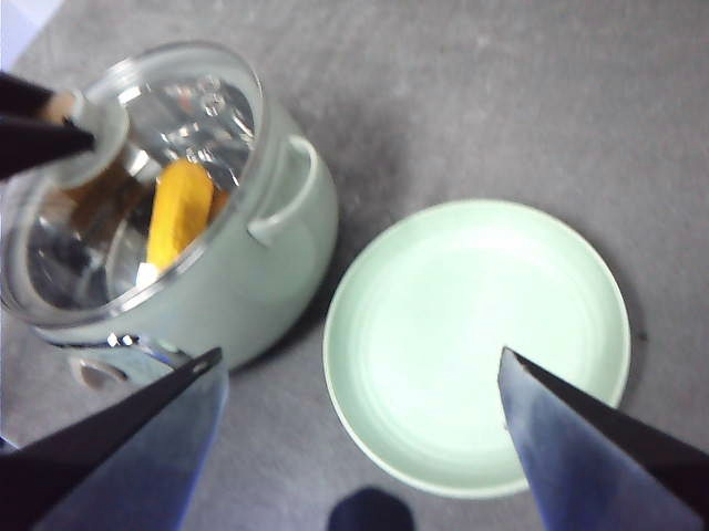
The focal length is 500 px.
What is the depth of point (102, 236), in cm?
45.3
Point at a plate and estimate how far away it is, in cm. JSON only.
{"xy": [476, 344], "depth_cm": 34.9}
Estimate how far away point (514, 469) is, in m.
0.299
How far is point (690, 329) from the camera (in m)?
0.308
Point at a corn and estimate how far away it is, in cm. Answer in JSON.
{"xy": [183, 211], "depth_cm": 39.5}
